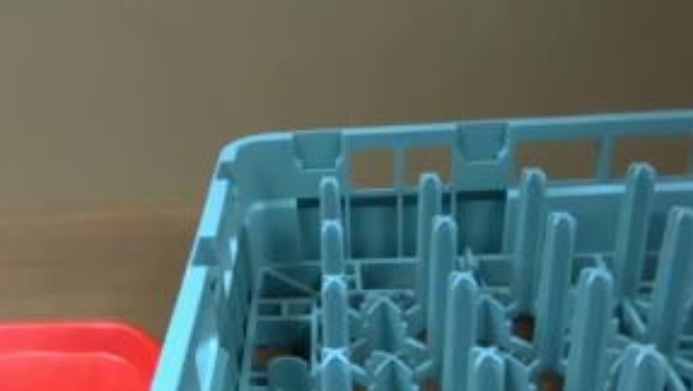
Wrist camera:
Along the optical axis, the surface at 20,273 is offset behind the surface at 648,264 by 7.6 cm.
